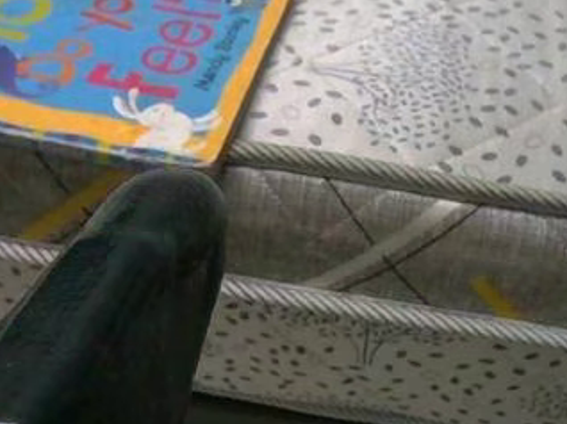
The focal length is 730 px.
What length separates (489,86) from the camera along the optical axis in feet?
1.262

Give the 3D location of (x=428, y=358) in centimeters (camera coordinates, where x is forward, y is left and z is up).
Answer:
(40.1, -8.2, -8.2)

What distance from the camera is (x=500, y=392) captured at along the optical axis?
0.414m

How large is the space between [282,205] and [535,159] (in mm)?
129

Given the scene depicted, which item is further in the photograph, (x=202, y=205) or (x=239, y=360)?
(x=239, y=360)

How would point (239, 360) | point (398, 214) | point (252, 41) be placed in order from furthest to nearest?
point (239, 360) → point (252, 41) → point (398, 214)

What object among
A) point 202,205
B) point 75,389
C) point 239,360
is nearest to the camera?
point 75,389

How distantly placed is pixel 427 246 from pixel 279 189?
0.251 feet

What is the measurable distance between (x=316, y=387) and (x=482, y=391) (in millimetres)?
104

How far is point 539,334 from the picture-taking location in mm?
360

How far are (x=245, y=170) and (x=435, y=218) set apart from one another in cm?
9.4

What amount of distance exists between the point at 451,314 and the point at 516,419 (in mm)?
119

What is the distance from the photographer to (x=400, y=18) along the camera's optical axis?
422mm

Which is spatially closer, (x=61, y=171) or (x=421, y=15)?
(x=61, y=171)

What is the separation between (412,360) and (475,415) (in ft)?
0.244

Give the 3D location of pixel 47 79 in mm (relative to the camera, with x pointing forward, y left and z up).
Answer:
(367, 111, 64)

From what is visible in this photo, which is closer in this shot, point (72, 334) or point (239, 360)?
point (72, 334)

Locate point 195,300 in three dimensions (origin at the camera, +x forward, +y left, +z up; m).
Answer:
(0.089, 0.010, -0.010)

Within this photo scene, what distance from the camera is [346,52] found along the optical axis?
40.3 cm

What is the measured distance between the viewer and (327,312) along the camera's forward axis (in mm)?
382

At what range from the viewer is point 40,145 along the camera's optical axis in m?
0.345

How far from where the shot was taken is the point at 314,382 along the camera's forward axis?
1.483 feet

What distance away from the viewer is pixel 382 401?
45.4 cm
